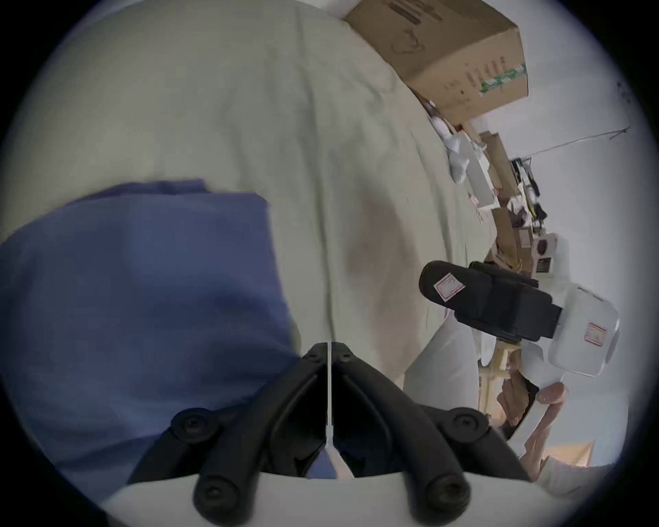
- Not the pixel distance, the real one: how far is pixel 257,98 from pixel 343,370? Report lengths in millimeters. Just the number.
= 200
- Camera distance of pixel 343,370? Report lengths in millimeters. Just the number.
= 78
- Estimate the camera's range to pixel 257,99. Report lengths in millimeters. Just the number.
= 118
